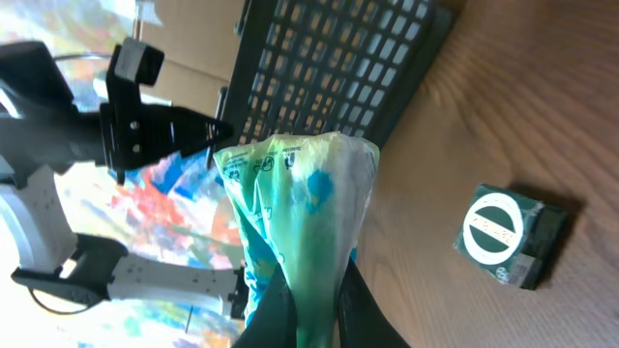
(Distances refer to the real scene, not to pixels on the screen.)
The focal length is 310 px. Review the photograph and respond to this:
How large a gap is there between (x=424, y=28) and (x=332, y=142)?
43.8 cm

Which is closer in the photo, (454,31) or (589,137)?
(589,137)

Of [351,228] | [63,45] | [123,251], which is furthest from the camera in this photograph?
[63,45]

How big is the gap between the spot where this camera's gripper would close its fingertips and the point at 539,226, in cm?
20.0

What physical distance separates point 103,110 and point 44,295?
0.38 m

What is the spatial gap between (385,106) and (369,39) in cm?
11.2

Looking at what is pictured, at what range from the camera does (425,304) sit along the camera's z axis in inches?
12.87

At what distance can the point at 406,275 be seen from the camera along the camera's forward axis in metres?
0.37

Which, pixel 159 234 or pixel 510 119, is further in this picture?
pixel 159 234

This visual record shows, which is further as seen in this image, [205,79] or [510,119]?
[205,79]

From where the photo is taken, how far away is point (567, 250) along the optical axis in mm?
210

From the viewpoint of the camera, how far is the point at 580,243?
203 mm

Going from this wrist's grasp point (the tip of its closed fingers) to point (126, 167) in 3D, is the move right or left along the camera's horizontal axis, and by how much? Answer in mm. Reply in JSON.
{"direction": "left", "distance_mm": 167}

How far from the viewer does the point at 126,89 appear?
1.029 ft

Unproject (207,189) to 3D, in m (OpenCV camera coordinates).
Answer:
(-0.359, 0.063, 1.136)

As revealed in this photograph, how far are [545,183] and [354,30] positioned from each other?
304 mm

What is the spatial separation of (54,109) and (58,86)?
0.079ft

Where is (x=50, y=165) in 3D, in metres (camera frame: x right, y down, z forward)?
(-0.296, -0.008, 0.359)

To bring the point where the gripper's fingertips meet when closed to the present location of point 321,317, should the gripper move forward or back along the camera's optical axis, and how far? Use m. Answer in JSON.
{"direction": "back", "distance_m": 0.028}

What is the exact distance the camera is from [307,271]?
75mm

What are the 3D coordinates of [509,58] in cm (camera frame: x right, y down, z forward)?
(20.6, -11.6, 31.6)

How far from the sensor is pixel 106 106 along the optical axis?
0.30 m

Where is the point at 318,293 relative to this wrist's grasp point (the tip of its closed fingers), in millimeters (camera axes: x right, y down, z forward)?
(3, -7, -23)

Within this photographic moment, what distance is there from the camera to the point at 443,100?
410 millimetres

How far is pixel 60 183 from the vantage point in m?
1.12

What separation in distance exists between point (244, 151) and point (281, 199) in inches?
1.00

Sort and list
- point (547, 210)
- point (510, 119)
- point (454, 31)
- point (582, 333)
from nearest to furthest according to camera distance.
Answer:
1. point (582, 333)
2. point (547, 210)
3. point (510, 119)
4. point (454, 31)
